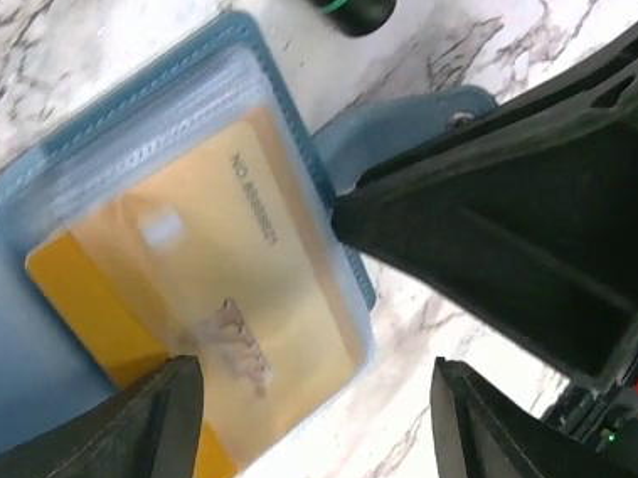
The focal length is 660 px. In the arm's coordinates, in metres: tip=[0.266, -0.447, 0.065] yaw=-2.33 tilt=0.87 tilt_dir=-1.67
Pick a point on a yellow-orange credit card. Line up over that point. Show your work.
Yellow-orange credit card: at (197, 320)
Spot straight below the gripper: (256, 341)
Offset right in the picture ≈ -0.016 m
Offset up in the picture ≈ 0.011 m
Picture right, in the arm's axes = (cos(yaw), sin(yaw)) = (cos(-2.33), sin(-2.33)) = (-0.688, -0.725)
Picture up, in the arm's axes = (-sin(yaw), cos(yaw)) = (0.725, -0.688)
Move = offset right × picture right + offset up × picture up = -0.016 × (-0.688, -0.725) + 0.011 × (0.725, -0.688) = (0.019, 0.004) m
Target = tip + move = (0.266, -0.447) + (0.019, 0.004) = (0.285, -0.443) m
Length of the move = √(0.019² + 0.004²) = 0.019 m
Lined up before the move (within 0.02 m)? 0.019 < 0.02, so yes
